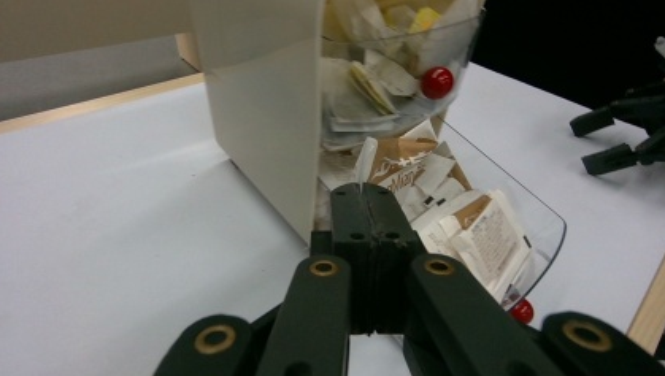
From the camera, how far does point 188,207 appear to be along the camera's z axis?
0.291m

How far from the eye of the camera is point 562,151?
400 mm

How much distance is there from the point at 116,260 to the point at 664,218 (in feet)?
1.568

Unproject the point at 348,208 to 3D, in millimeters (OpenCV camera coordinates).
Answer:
(4, 6, 97)

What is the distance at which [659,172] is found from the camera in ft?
1.252

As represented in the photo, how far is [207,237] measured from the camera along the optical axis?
0.882 feet

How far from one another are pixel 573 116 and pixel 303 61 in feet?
1.510

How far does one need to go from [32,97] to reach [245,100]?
6.278 ft

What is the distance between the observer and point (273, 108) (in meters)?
0.207

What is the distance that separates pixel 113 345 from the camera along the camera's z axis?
204 millimetres

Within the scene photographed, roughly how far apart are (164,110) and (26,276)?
8.99 inches

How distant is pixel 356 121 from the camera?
182 millimetres

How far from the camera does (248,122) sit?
0.247 m

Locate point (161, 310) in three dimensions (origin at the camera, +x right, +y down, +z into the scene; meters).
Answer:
(-0.111, 0.079, 0.222)

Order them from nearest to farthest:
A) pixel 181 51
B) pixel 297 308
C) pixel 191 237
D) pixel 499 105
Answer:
1. pixel 297 308
2. pixel 191 237
3. pixel 499 105
4. pixel 181 51

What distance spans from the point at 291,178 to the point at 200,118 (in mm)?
223

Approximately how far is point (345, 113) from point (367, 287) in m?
0.118

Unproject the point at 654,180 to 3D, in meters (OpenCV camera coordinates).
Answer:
(0.349, -0.009, 0.371)

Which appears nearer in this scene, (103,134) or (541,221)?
(541,221)

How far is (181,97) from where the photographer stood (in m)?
0.426

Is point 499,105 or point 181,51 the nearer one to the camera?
point 499,105

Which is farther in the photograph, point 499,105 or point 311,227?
point 499,105

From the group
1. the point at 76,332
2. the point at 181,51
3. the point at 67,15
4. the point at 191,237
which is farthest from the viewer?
the point at 181,51
